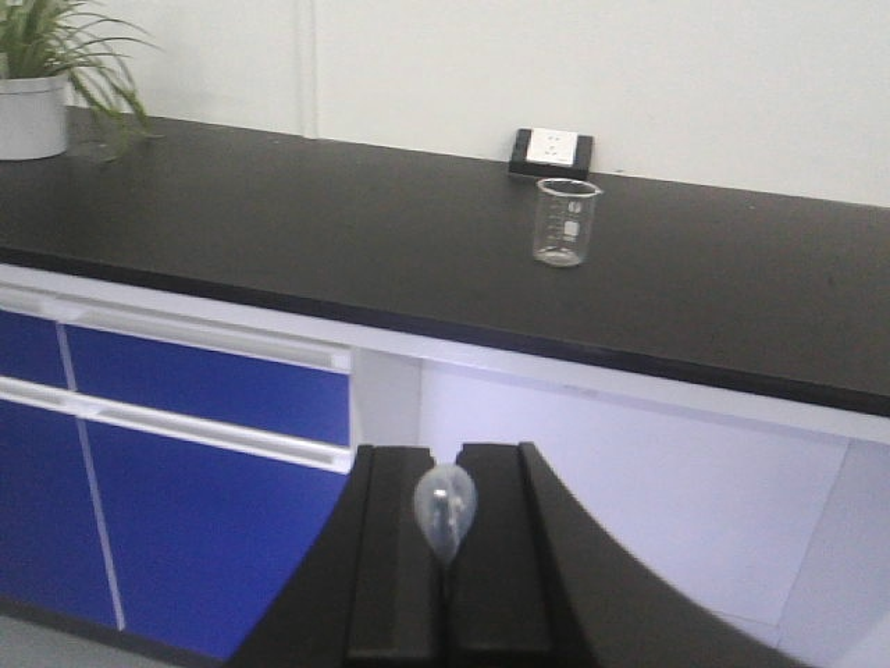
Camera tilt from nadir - 62 degrees
